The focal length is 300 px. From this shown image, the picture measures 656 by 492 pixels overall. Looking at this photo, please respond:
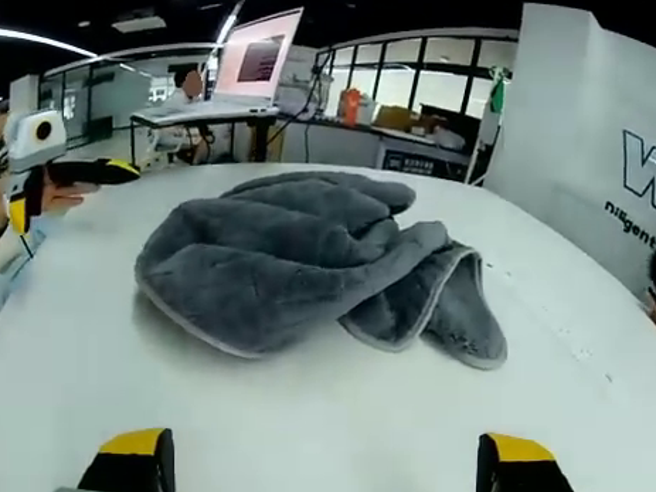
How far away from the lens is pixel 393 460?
0.133m

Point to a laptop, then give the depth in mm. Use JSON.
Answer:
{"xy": [254, 63], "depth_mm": 609}

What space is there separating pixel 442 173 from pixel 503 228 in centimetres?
201.9

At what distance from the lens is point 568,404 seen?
0.173 m

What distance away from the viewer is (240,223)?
194 mm

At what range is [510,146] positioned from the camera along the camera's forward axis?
2.225 m

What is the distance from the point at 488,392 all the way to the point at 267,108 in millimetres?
607

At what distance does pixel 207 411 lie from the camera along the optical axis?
0.470 feet

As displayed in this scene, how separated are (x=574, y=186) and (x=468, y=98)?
1948mm

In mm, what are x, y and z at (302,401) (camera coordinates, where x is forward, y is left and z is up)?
(162, 16, -94)

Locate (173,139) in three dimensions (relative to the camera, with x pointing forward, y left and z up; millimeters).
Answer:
(2717, 1598, 1178)

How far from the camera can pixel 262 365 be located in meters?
0.183

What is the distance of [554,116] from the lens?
1.801m

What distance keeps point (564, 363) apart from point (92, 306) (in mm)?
459

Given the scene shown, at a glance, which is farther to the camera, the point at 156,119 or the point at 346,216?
the point at 156,119

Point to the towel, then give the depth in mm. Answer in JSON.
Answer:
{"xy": [310, 277], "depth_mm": 162}

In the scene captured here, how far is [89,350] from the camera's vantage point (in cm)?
15.7

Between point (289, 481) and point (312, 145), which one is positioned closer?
point (289, 481)

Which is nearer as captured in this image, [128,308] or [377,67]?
[128,308]
